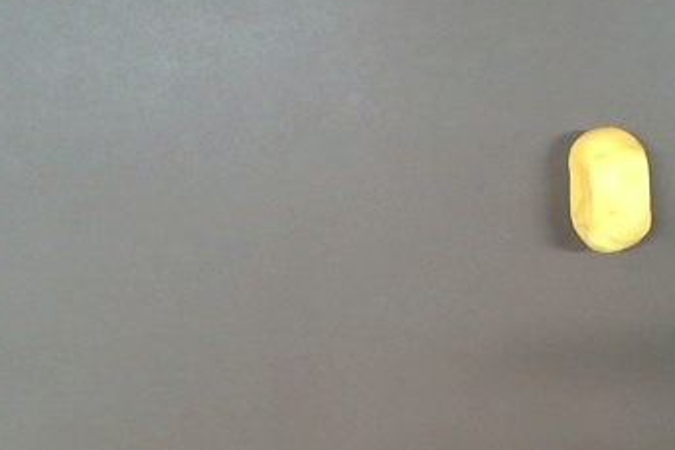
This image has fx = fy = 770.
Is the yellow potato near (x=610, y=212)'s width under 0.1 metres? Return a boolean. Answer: True
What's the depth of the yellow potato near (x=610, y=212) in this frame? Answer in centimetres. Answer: 54.6
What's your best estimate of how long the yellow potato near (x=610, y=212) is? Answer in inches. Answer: 3.5
